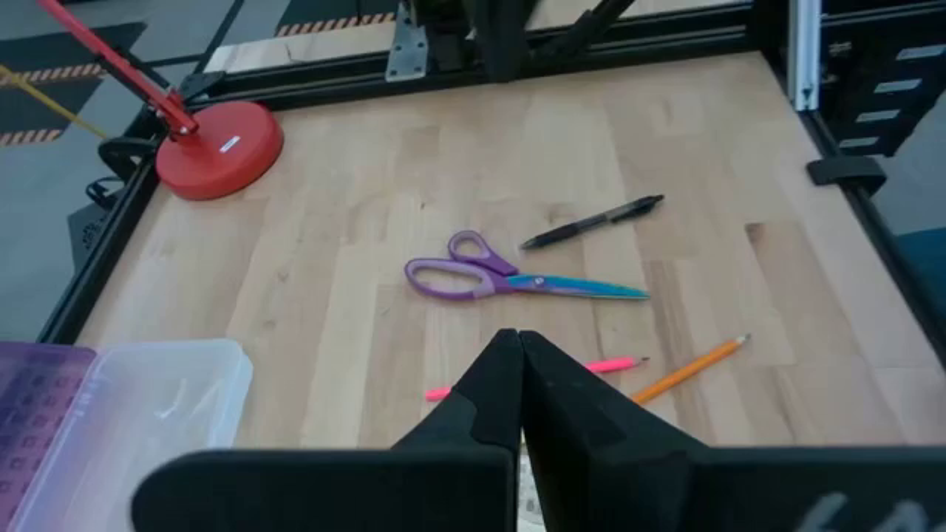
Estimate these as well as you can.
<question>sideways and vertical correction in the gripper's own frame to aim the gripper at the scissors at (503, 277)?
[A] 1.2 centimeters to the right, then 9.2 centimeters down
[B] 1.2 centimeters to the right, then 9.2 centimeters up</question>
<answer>A</answer>
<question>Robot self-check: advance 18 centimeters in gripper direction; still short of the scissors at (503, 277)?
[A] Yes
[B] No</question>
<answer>A</answer>
